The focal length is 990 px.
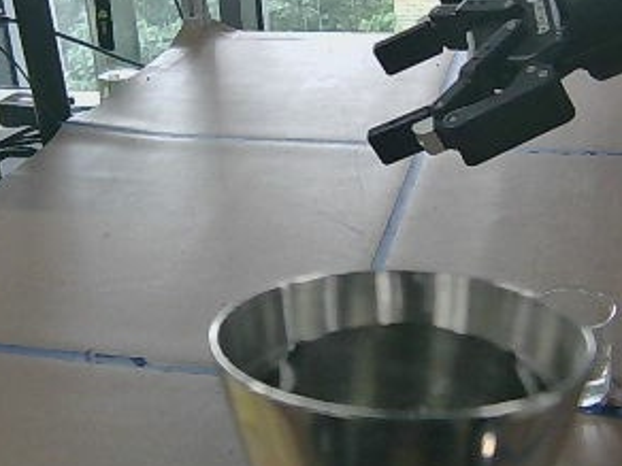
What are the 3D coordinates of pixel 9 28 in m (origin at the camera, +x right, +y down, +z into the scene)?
(-0.375, -0.254, 1.220)

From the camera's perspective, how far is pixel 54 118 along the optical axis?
1.188 meters

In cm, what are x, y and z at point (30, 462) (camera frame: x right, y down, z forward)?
(-16.6, 13.6, 60.0)

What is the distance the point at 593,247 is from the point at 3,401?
45.4 centimetres

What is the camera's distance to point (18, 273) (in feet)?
2.643

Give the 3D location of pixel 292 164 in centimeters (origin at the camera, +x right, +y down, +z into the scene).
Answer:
(-1.8, -6.7, 97.2)

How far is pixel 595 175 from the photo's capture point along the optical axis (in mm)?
909

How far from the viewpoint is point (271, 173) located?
954mm

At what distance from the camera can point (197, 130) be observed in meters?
1.071

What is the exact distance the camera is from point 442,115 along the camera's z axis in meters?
0.468

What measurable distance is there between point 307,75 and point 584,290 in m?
0.590

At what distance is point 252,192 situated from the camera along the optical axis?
921 millimetres

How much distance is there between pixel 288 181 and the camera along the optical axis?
3.071ft

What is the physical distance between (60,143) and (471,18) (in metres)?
0.665

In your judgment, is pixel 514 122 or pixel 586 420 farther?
pixel 586 420

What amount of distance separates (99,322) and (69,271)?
0.089m

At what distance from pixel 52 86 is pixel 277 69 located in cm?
27.9

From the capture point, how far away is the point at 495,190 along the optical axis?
2.920 feet

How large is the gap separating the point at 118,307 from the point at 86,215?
17.2cm
